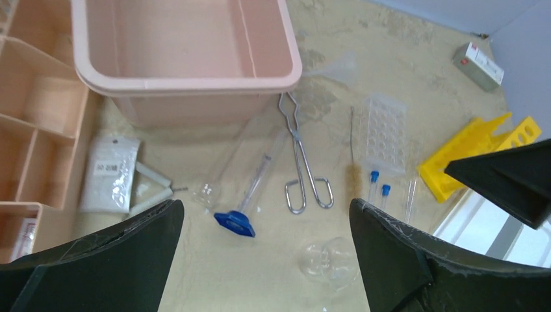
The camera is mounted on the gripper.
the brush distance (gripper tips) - 13.3 inches
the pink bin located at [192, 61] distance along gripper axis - 12.4 inches
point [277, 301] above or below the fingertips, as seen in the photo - below
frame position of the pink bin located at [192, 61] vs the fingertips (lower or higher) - higher
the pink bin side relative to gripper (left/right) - left
